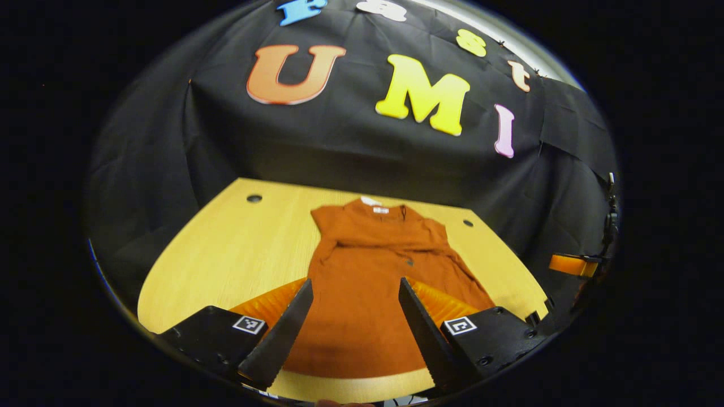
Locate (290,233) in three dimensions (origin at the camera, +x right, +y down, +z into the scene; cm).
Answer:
(-17.4, 7.3, 41.7)

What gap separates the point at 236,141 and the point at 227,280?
1.738ft

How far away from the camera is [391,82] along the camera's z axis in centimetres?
44.5

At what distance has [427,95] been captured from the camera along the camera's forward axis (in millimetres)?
467

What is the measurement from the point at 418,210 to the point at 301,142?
0.511 m

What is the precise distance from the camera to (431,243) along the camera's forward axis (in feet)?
1.499

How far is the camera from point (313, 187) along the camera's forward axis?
0.658 meters

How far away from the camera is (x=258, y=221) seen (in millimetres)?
425

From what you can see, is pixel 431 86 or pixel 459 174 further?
pixel 459 174

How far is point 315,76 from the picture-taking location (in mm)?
412

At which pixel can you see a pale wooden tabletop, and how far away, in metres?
(237, 249), 0.322 metres

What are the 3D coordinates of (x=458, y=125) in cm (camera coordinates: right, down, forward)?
(35.4, -33.8, 52.7)

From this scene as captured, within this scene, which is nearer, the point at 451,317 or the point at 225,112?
the point at 451,317

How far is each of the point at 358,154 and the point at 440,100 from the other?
1.202ft

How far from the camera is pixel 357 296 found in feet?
0.943

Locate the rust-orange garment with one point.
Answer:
(367, 282)

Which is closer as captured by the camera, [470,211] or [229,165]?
[229,165]

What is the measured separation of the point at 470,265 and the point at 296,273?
462 millimetres

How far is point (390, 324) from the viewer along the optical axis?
0.242 meters
